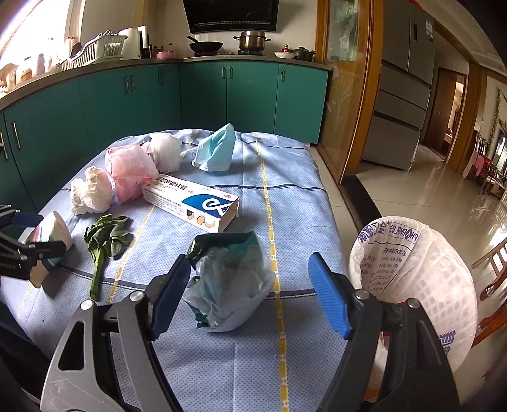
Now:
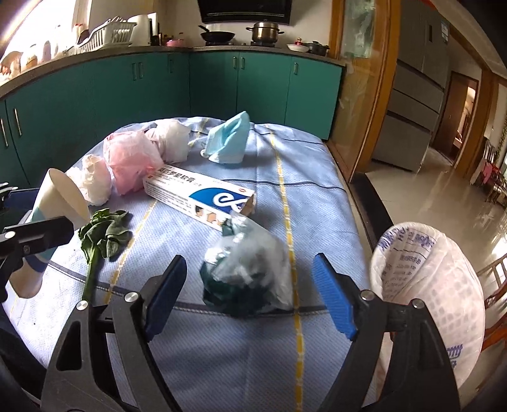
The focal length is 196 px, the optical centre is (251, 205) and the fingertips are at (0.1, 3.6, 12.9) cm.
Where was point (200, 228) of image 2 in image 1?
[192, 229]
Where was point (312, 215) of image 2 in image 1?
[292, 214]
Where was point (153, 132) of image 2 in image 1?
[148, 145]
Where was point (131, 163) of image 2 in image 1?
[131, 174]
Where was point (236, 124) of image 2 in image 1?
[223, 135]
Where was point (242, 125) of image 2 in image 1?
[228, 136]
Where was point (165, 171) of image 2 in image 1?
[162, 179]
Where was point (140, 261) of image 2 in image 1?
[142, 258]
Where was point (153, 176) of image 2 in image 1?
[151, 184]
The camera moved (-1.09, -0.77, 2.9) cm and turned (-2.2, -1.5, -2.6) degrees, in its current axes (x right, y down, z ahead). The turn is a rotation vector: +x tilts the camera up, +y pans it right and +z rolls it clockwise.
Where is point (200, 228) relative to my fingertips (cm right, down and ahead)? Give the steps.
In image 1: (192, 229)
Lens distortion: small
With the camera's turn undone = (192, 229) rotated by (2.2, 1.5, 2.6) degrees = (197, 219)
Disparity in y = 219 - 228 = -9 px, too small to triangulate
Depth ≈ 19.3 cm
Right of the camera = (x - centre x) × depth / focal length = (200 - 251) × 19.3 / 196 = -5.0 cm
Down from the camera = (y - centre y) × depth / focal length = (228 - 205) × 19.3 / 196 = 2.3 cm
From the fingertips = (right, down, depth) - fingertips = (-5.0, 2.3, 19.3) - (0.1, 3.6, 12.9) = (-5.1, -1.3, 6.4) cm
Between the fingers? no
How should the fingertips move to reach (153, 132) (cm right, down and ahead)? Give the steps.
In image 1: (148, 145)
Lens distortion: too large to triangulate
Depth ≈ 25.0 cm
Right of the camera ≈ -14.6 cm
Down from the camera ≈ -10.8 cm
From the fingertips = (right, down, depth) - fingertips = (-14.6, -10.8, 25.0) - (0.1, 3.6, 12.9) = (-14.7, -14.4, 12.1) cm
Between the fingers? no
